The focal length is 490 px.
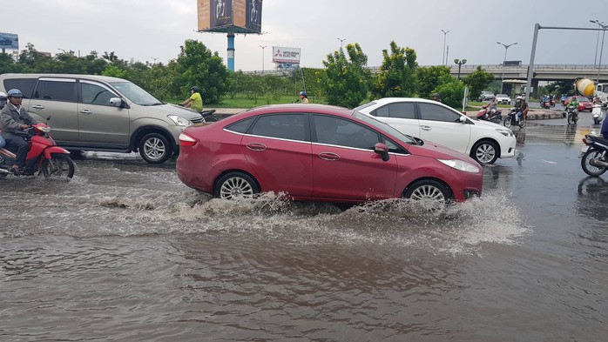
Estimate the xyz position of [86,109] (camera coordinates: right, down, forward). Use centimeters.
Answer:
(-465, -132, 1047)

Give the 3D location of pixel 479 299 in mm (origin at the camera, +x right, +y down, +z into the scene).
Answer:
(1593, 1170, 4441)

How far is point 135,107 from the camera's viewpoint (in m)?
10.5

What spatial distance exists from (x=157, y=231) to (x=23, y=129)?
4222 millimetres

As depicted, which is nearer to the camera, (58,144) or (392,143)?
(392,143)

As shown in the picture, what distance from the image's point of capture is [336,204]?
702 cm

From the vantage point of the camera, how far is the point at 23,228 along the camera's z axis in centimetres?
606

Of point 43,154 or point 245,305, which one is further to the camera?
point 43,154

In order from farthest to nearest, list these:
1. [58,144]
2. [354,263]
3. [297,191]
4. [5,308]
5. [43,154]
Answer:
[58,144]
[43,154]
[297,191]
[354,263]
[5,308]

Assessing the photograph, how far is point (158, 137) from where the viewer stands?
418 inches

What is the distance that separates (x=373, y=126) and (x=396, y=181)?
0.85 m

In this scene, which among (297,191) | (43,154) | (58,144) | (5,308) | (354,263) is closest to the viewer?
(5,308)

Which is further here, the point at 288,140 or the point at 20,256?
the point at 288,140

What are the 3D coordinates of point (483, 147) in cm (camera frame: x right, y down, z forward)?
(431, -57, 1177)

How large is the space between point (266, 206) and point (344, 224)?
3.87ft

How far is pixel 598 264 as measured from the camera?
17.6 feet

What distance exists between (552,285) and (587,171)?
7.24m

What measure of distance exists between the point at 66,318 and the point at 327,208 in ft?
13.0

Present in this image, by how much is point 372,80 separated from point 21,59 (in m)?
25.4

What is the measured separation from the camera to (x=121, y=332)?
3.74 metres

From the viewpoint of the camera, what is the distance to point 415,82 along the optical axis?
27688 mm

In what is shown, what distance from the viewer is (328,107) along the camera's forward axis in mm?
7391

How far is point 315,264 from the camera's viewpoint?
5164 millimetres
